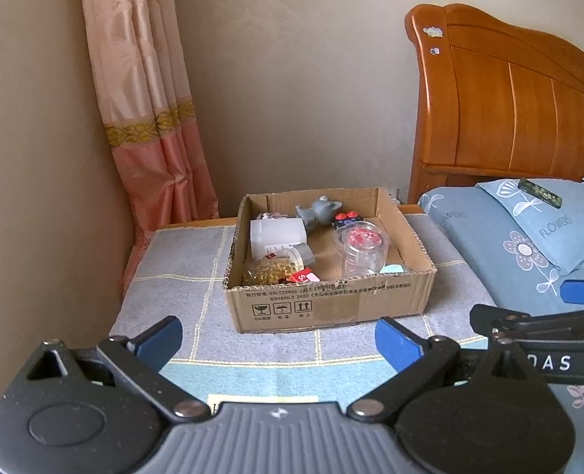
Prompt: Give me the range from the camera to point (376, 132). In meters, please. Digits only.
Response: 0.995

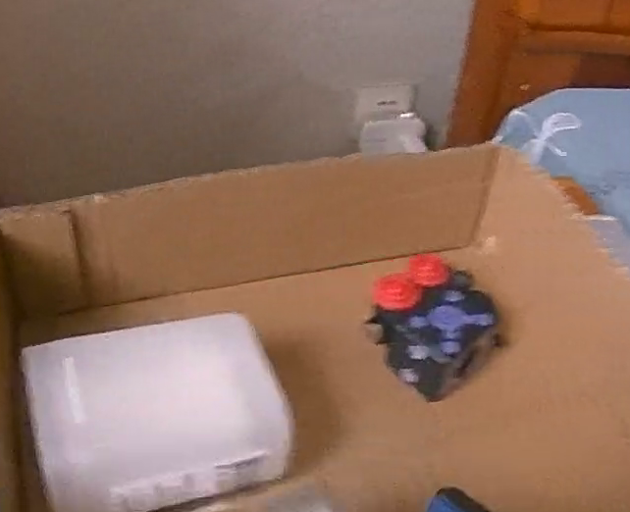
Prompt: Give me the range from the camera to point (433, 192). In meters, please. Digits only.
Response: 0.351

